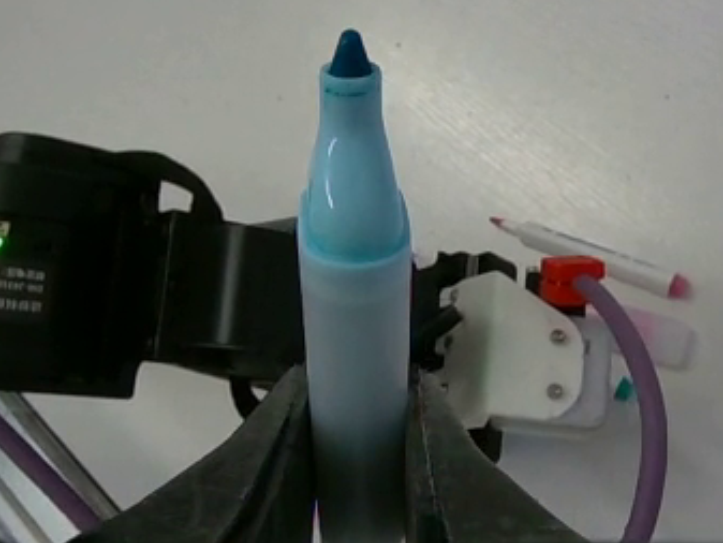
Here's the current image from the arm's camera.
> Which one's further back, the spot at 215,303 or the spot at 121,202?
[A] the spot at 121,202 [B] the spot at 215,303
A
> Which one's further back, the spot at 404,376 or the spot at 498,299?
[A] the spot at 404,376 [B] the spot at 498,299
B
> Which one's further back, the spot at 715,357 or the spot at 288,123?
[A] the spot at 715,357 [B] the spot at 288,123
B
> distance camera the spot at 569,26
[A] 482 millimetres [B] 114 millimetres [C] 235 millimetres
A
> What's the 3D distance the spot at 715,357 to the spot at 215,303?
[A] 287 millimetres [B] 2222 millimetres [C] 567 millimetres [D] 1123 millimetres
A
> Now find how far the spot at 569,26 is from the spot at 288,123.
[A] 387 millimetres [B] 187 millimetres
B
